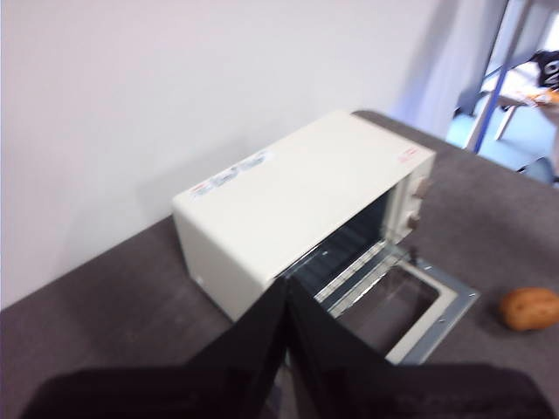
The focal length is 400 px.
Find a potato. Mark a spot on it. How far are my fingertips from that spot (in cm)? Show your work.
Where the fingertips would meet: pixel (289, 305), depth ≈ 12.3 cm
Potato: pixel (527, 309), depth ≈ 58.9 cm
Forward = object depth - fingertip depth = 58.9 - 12.3 = 46.6 cm
Right of the fingertips ≈ 35.5 cm
Down from the fingertips ≈ 11.8 cm
Distance = √(forward² + right² + down²) = √(46.6² + 35.5² + 11.8²) = 59.8 cm
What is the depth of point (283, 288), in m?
0.12
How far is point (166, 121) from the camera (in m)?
0.71
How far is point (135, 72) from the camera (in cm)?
62.8
